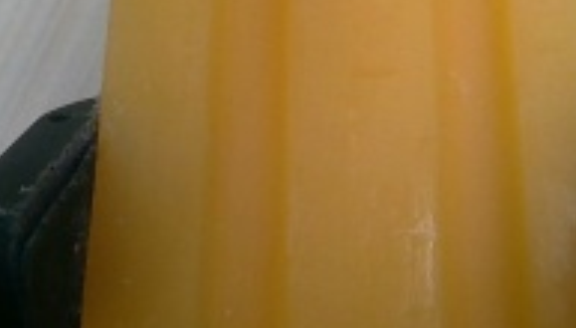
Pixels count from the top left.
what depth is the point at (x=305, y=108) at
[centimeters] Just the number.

8.0

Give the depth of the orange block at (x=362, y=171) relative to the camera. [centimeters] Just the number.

7.9

